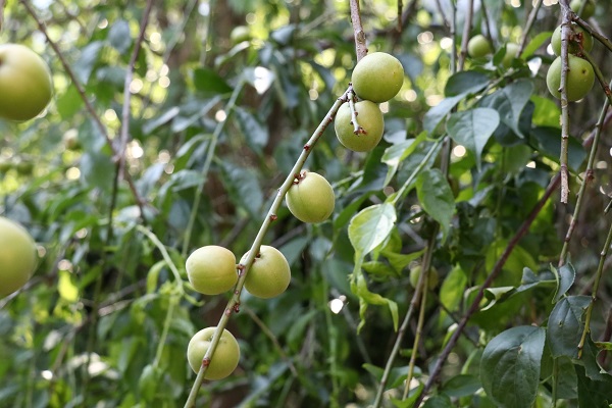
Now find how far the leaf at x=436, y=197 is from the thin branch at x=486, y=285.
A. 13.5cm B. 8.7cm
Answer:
B
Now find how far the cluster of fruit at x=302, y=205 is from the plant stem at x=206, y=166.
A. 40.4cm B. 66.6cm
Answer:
A
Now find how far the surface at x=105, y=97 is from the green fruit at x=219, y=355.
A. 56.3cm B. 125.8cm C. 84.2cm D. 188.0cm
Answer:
A
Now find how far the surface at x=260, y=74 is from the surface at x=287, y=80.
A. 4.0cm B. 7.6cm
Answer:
A
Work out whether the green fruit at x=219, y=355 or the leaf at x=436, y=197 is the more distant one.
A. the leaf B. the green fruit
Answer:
A
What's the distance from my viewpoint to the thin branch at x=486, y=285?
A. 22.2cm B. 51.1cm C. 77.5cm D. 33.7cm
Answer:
C
